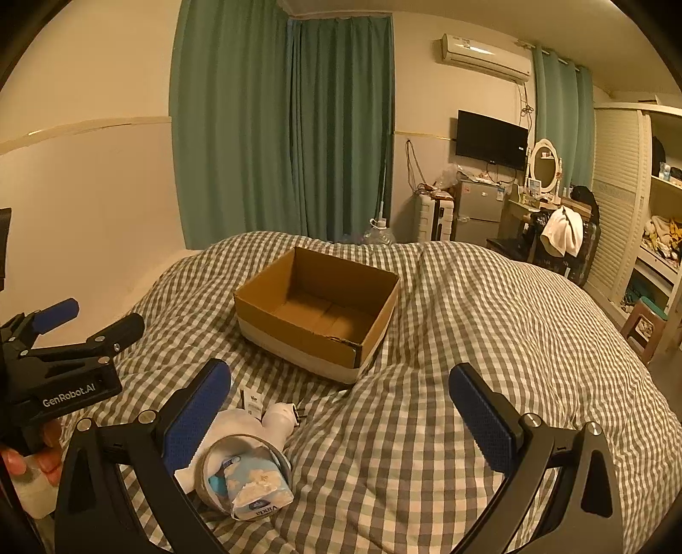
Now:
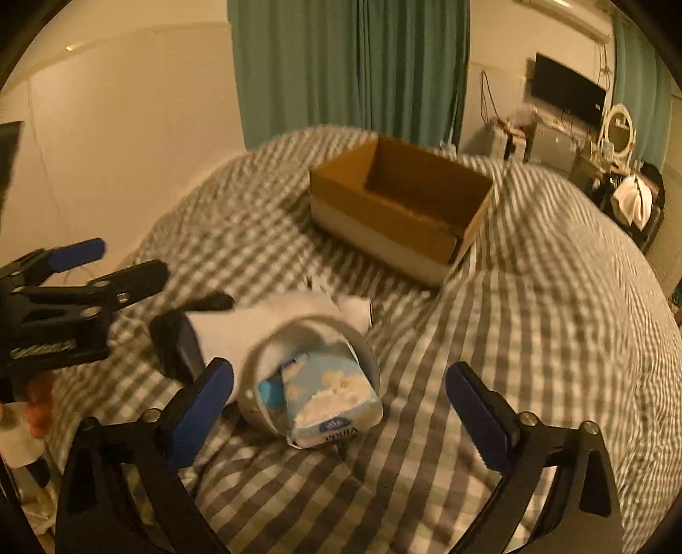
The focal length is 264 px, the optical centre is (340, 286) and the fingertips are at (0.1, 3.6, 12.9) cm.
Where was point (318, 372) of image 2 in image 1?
[246, 470]
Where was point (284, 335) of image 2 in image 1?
[221, 446]
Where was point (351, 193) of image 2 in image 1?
[268, 315]
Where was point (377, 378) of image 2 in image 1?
[290, 472]
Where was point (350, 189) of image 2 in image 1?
[266, 312]
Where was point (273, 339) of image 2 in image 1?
[213, 450]
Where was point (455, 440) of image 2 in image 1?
[343, 513]
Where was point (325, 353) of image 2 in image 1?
[252, 456]
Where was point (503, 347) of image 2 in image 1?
[389, 441]
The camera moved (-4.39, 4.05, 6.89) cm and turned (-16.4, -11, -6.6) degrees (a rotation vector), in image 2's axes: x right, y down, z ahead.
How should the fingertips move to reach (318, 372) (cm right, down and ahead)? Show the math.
Same point in image 1: (246, 470)
Lens distortion: too large to triangulate
Estimated depth ≈ 16.1 cm
Right of the camera ≈ -1.4 cm
Down from the camera ≈ 5.5 cm
From the fingertips = (right, down, depth) - fingertips = (-1.4, 5.5, 16.1) - (0.1, 3.6, 12.9) = (-1.5, 1.9, 3.2) cm
If I closed now, would that point be between the fingertips? no
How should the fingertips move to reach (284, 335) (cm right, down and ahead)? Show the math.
Same point in image 1: (221, 446)
Lens distortion: too large to triangulate
Estimated depth ≈ 17.4 cm
Right of the camera = (x - centre x) * depth / focal length = (284 - 340) * 17.4 / 264 = -3.7 cm
Down from the camera = (y - centre y) * depth / focal length = (335 - 286) * 17.4 / 264 = 3.2 cm
From the fingertips = (right, down, depth) - fingertips = (-3.7, 3.2, 17.4) - (0.1, 3.6, 12.9) = (-3.8, -0.4, 4.5) cm
If I closed now, would that point be between the fingertips? no
